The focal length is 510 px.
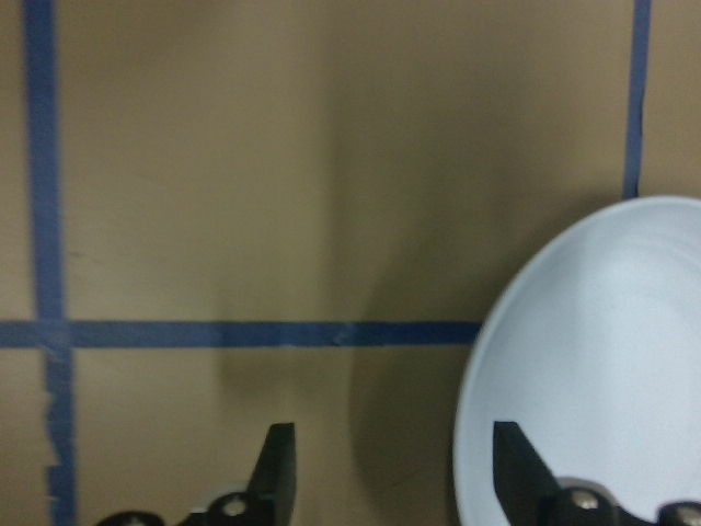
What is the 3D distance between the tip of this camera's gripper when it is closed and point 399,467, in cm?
5.4

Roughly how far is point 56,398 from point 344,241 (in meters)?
0.111

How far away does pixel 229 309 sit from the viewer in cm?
18.2

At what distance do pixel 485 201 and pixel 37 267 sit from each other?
0.165 meters

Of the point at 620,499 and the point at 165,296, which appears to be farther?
the point at 620,499

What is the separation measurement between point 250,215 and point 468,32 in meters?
0.112

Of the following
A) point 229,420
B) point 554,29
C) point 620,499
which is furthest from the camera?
point 620,499

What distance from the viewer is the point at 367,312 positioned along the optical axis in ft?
0.652

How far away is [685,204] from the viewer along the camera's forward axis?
0.724 ft

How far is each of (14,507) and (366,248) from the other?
0.486 feet

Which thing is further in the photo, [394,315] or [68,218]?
[394,315]

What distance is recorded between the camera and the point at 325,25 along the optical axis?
18.3 cm

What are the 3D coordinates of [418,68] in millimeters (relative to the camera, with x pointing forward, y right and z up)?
(197, 25, 76)

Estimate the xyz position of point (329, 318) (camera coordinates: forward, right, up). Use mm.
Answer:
(194, -9, -20)

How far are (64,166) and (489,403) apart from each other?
0.596 ft

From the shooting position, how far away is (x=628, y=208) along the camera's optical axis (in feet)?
0.706

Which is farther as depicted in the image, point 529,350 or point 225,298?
point 529,350

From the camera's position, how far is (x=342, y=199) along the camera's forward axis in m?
0.192

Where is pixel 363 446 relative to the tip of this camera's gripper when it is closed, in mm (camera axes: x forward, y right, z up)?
(41, -9, -15)

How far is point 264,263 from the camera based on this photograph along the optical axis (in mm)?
185

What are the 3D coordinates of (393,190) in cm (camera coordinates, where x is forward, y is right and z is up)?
(19.8, 1.6, 2.9)

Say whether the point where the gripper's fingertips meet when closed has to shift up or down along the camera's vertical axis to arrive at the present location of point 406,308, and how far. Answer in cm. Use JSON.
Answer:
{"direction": "up", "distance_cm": 4.0}

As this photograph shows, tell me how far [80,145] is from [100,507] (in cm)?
12.2

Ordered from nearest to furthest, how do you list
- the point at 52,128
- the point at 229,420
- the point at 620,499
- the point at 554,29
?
the point at 52,128, the point at 229,420, the point at 554,29, the point at 620,499

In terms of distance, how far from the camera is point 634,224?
224 mm

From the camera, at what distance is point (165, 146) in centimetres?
17.1

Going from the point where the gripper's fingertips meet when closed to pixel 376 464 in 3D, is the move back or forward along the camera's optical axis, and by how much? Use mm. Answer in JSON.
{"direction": "forward", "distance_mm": 44}
